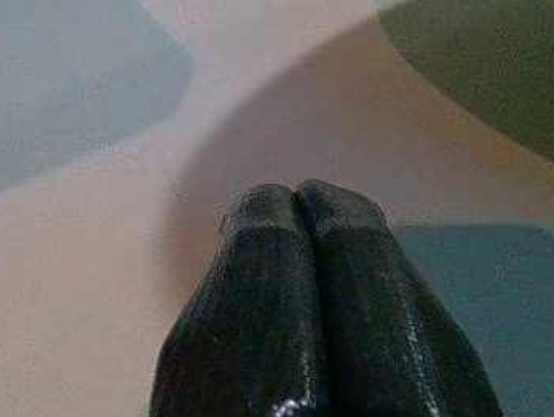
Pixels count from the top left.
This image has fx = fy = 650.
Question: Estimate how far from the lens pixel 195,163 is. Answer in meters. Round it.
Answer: 0.20 meters

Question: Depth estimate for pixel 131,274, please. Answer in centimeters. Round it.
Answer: 17 centimeters

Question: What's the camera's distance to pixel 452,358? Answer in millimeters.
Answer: 67 millimeters

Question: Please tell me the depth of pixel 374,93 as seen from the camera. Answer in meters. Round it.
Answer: 0.21 meters

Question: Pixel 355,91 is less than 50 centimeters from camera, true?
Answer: yes

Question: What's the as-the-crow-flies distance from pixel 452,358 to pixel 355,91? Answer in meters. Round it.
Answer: 0.15 meters

